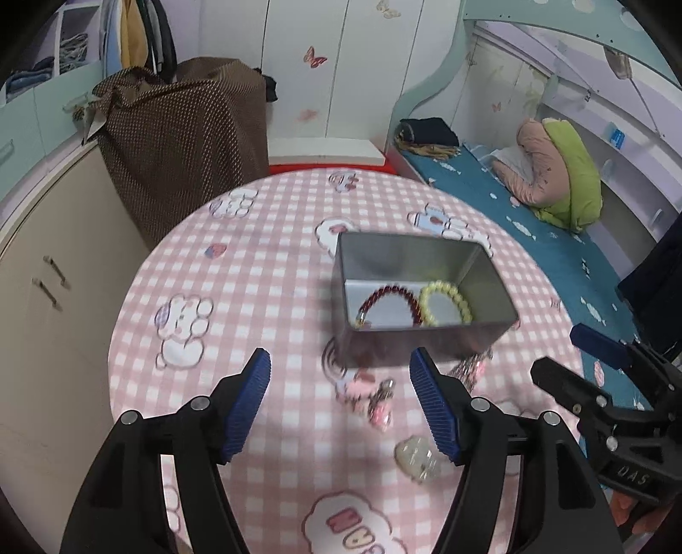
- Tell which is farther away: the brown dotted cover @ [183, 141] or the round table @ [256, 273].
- The brown dotted cover, it's more distant.
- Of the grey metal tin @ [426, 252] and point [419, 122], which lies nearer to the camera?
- Going with the grey metal tin @ [426, 252].
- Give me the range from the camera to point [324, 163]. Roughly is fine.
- 124 cm or so.
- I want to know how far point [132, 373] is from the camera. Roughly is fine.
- The camera is 17 cm from point [132, 373].
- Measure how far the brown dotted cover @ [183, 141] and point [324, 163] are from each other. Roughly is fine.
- approx 78 cm
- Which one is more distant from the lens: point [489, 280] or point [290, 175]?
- That would be point [290, 175].
